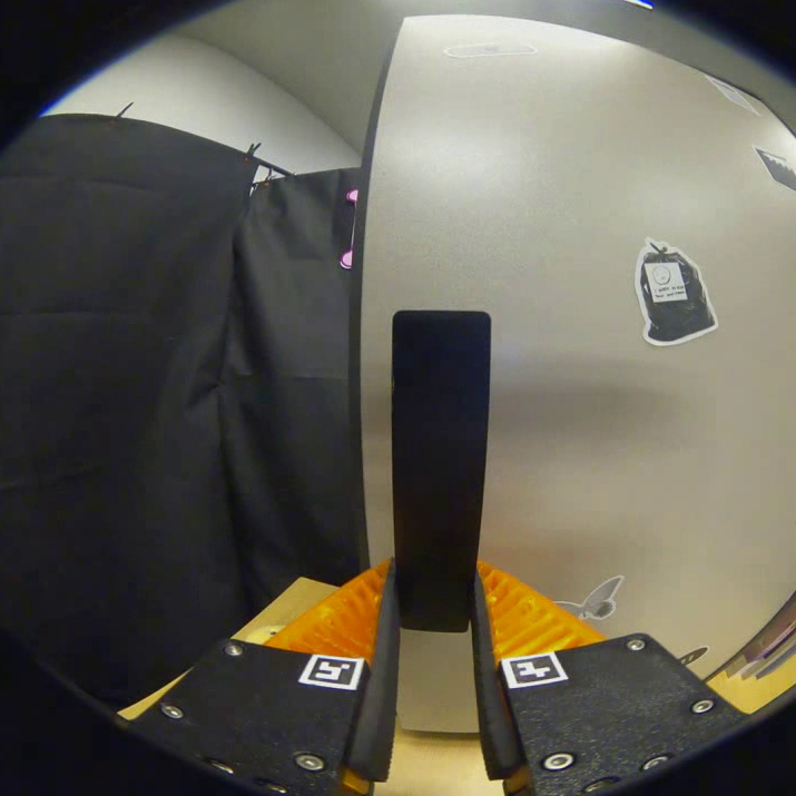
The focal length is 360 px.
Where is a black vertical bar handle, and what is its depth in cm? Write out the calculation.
Location: (438, 337)
Edges: (392, 471), (483, 471)
Size in the image = 483 - 392 = 91 px
True size ≈ 2.8 cm
Distance = focal length · true size / size in the image = 360 · 2.8 / 91 = 11.1 cm
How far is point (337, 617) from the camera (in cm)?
9.3
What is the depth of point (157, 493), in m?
0.802
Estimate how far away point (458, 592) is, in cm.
11.7
